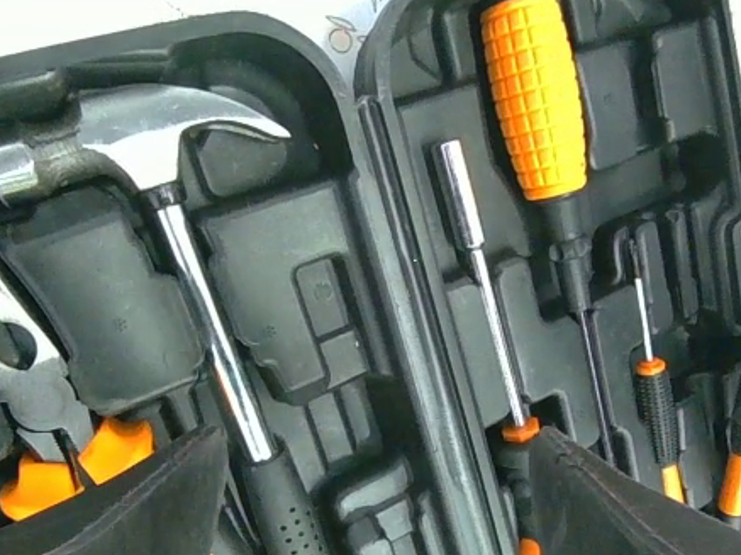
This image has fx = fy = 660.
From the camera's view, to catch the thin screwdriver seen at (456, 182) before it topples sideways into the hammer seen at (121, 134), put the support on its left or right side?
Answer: left
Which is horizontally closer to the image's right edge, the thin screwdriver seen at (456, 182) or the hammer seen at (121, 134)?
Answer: the thin screwdriver
